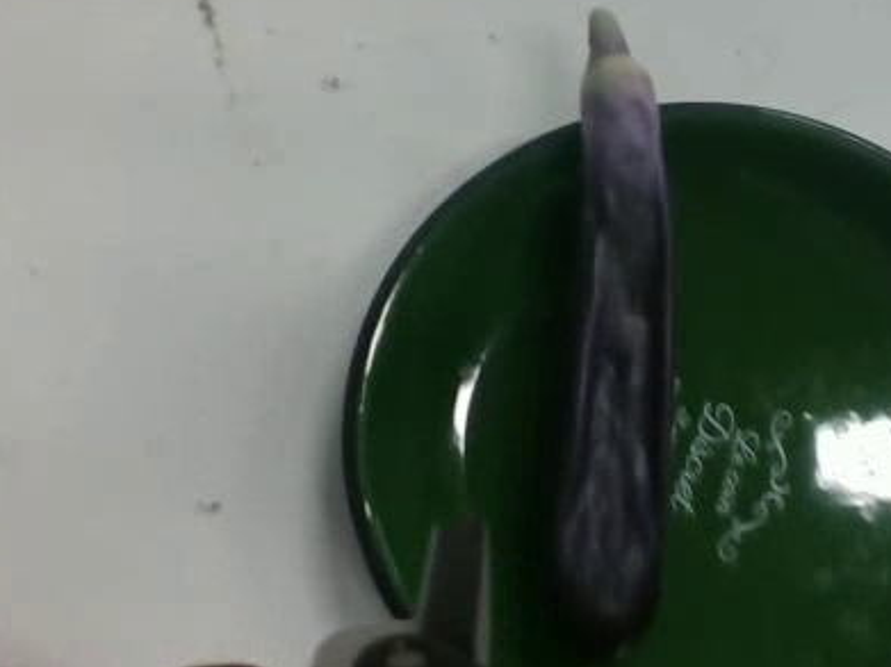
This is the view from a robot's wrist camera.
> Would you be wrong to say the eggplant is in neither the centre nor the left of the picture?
No
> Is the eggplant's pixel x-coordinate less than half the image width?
No
